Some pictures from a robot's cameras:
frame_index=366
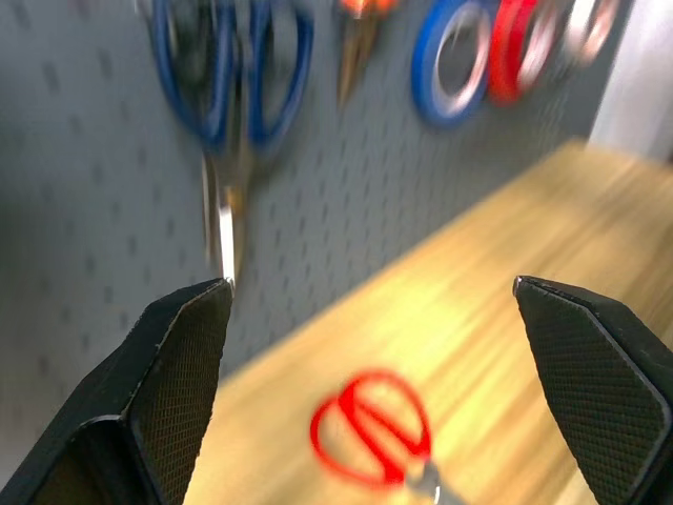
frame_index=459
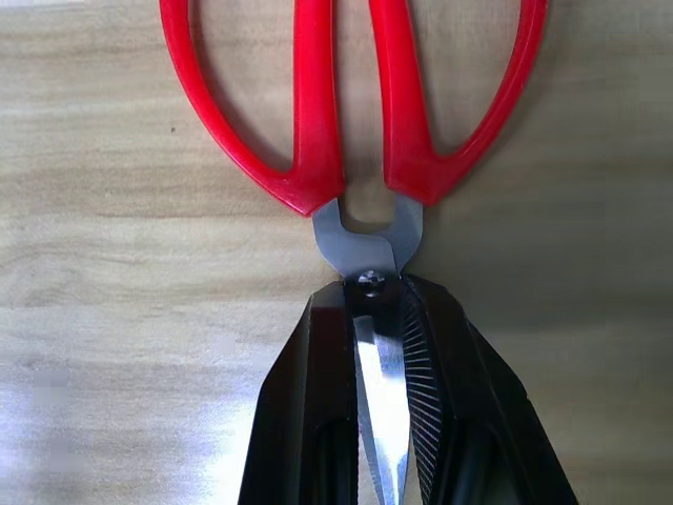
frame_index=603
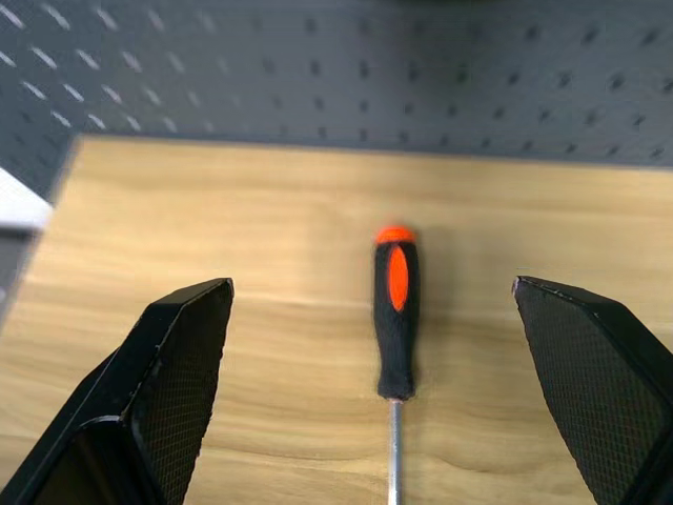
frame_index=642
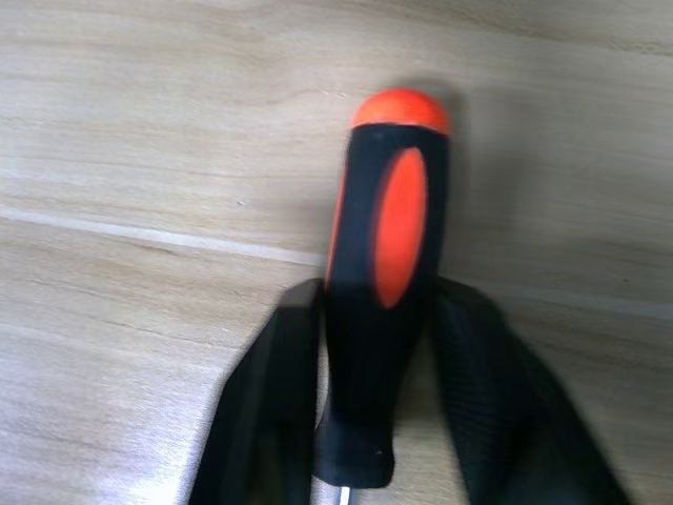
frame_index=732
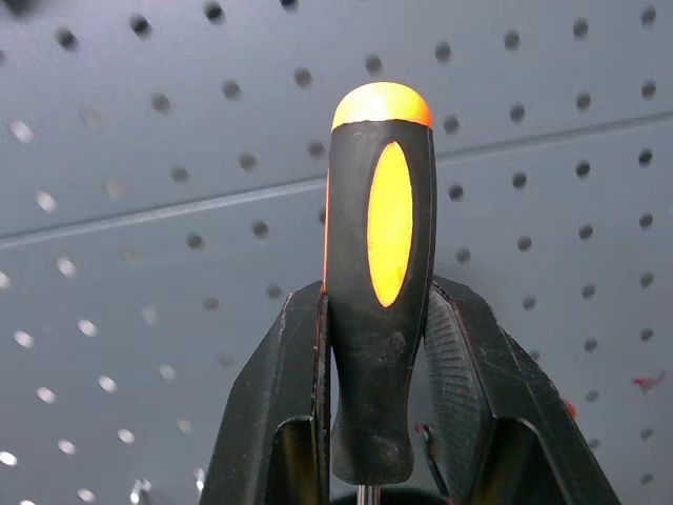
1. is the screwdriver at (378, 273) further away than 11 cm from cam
nope
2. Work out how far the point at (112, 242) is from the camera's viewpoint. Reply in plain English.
The z-distance from the camera to the point at (112, 242) is 16.1 cm.
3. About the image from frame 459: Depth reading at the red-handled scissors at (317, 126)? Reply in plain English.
Relative to the camera, the red-handled scissors at (317, 126) sits at a depth of 10.2 cm.
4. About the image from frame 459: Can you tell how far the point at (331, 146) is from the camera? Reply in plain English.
Seen from the camera, the point at (331, 146) lies at a depth of 10.3 cm.
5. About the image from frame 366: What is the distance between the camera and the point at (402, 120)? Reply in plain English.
The point at (402, 120) is at a depth of 35.6 cm.
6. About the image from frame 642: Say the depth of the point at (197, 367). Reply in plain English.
Seen from the camera, the point at (197, 367) lies at a depth of 11.5 cm.
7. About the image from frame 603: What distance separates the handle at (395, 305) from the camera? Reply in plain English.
The handle at (395, 305) is at a depth of 22.1 cm.
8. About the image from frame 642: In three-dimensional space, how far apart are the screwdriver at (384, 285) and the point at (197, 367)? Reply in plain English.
The distance from the screwdriver at (384, 285) to the point at (197, 367) is 6.0 cm.
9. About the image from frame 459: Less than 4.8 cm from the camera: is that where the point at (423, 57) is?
nope
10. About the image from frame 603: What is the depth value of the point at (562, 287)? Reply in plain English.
Relative to the camera, the point at (562, 287) sits at a depth of 8.8 cm.
